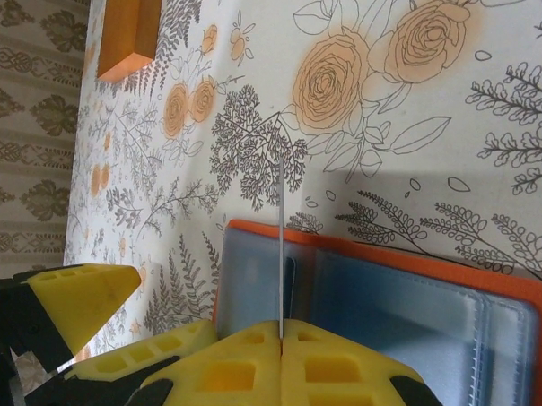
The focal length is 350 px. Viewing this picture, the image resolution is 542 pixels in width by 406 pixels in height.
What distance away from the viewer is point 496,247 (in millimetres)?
91

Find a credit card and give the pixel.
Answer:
(281, 251)

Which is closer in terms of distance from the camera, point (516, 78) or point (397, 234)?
point (516, 78)

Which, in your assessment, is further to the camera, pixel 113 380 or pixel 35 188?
pixel 35 188

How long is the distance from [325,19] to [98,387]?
165mm

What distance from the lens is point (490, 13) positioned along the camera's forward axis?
0.10 m

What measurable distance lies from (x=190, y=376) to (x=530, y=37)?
0.373 ft

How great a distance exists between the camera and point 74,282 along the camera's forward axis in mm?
218

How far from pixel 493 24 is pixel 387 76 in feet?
0.11

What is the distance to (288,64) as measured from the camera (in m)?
0.16

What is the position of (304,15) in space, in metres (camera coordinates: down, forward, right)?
(-0.084, 0.157, 0.015)

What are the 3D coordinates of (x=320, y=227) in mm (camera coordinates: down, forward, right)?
(10, 139, 20)

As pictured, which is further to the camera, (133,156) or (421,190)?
(133,156)

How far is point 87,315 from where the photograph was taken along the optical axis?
225 millimetres

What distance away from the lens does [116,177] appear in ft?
1.16

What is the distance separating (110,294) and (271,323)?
0.602 feet

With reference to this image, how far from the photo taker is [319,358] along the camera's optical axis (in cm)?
7.1

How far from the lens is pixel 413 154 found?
11.1 centimetres
